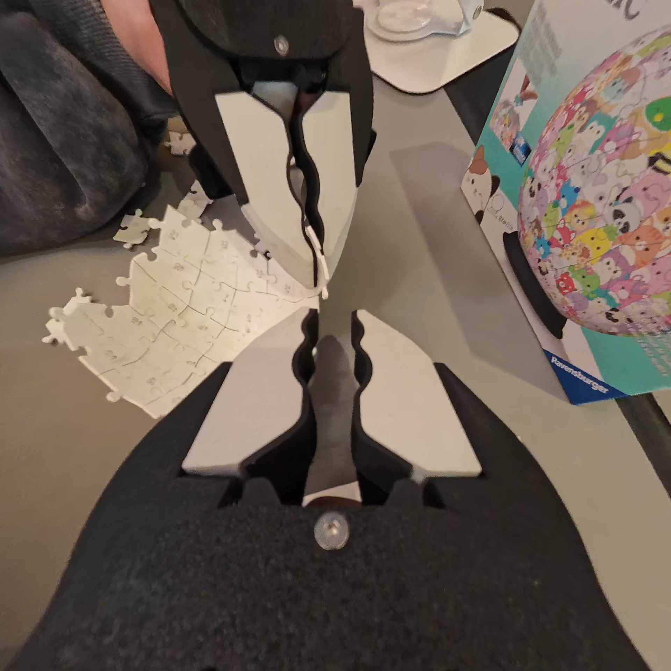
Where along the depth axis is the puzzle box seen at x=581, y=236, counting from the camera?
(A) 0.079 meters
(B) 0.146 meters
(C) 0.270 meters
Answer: B
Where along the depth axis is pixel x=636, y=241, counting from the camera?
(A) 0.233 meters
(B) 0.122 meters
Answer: B
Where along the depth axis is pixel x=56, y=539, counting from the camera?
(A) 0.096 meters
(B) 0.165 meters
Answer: B
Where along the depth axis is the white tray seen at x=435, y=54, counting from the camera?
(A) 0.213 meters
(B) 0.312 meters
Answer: B
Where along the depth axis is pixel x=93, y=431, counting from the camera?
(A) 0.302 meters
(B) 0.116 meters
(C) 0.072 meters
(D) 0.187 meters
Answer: D
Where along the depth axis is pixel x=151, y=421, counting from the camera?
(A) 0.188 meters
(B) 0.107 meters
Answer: A
